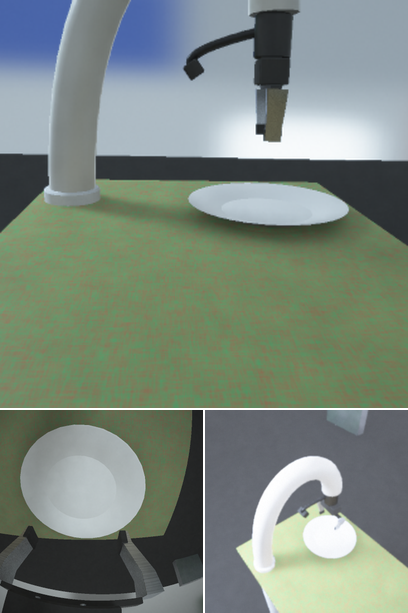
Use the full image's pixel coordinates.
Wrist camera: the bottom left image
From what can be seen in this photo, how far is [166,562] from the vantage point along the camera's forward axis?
193.9cm

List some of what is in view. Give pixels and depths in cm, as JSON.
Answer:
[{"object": "plate", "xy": [83, 481], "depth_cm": 21.1}]

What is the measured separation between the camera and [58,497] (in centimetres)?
23.3

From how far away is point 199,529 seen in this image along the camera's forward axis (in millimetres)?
1374

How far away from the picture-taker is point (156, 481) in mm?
212

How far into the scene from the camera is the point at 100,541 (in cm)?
145.3

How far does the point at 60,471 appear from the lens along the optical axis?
19.8 centimetres

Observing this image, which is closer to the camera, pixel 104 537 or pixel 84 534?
pixel 84 534

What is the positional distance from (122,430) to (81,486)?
12.5cm

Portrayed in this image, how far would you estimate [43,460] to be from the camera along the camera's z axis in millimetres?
176

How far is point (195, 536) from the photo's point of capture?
147.2 centimetres

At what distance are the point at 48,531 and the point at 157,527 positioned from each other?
30.0 centimetres

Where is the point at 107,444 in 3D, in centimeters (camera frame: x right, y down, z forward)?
(1.0, -10.2, 15.9)

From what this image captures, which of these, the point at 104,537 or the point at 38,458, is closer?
the point at 38,458

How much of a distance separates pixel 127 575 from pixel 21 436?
2.68 meters

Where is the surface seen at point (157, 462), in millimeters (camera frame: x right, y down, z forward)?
(103, -89, 187)

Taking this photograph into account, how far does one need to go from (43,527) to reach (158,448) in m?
0.33
